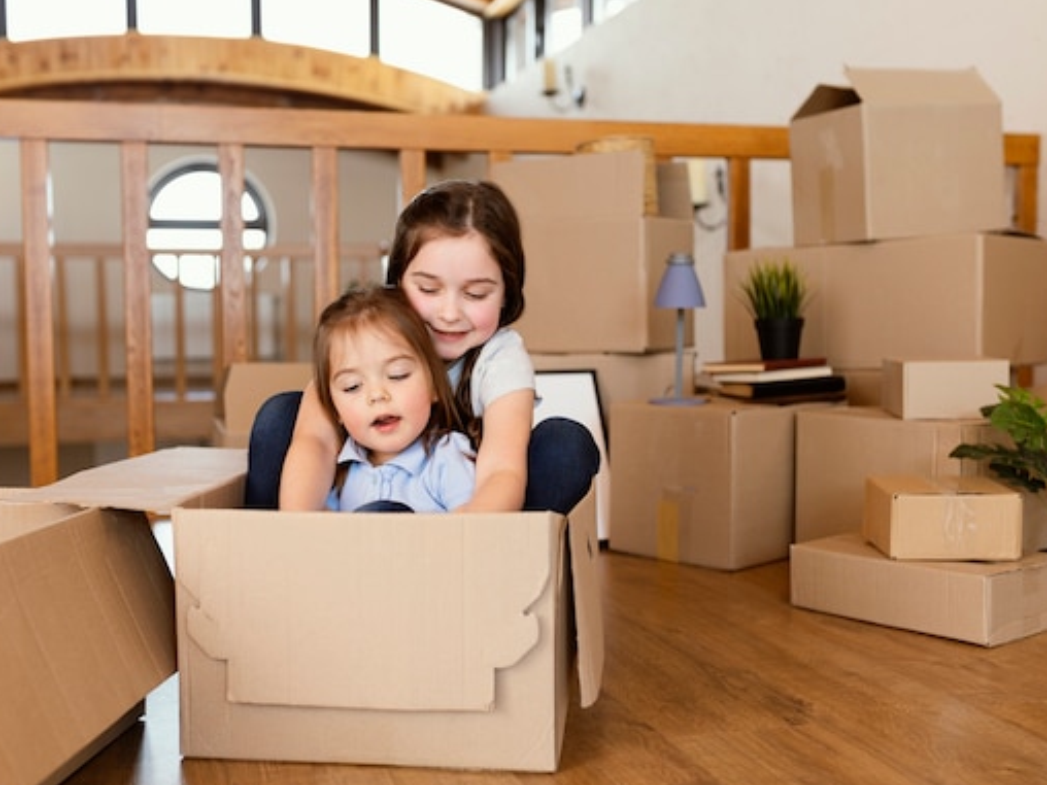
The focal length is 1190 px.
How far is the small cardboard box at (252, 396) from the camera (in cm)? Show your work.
Opposite edges: (296, 362), (214, 444)
Real size ≈ 25.6 cm
Size in pixels = √((296 - 214)² + (444 - 362)²) = 116 px
Distance = focal length · real size / size in pixels = 1190 · 25.6 / 116 = 262.6 cm
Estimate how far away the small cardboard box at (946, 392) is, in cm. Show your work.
Opposite edges: (882, 384), (1010, 383)
Real size ≈ 21.9 cm
Size in pixels = √((1010 - 882)² + (384 - 383)²) = 128 px
Distance = focal length · real size / size in pixels = 1190 · 21.9 / 128 = 203.6 cm
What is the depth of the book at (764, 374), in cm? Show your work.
Opposite edges: (713, 380), (833, 370)
Real size ≈ 24.1 cm
Size in pixels = √((833 - 713)² + (380 - 370)²) = 120 px
Distance = focal length · real size / size in pixels = 1190 · 24.1 / 120 = 239.0 cm
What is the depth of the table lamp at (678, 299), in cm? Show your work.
Opposite edges: (680, 253), (677, 405)
Real size ≈ 30.4 cm
Size in pixels = √((680 - 677)² + (405 - 253)²) = 152 px
Distance = focal length · real size / size in pixels = 1190 · 30.4 / 152 = 238.0 cm
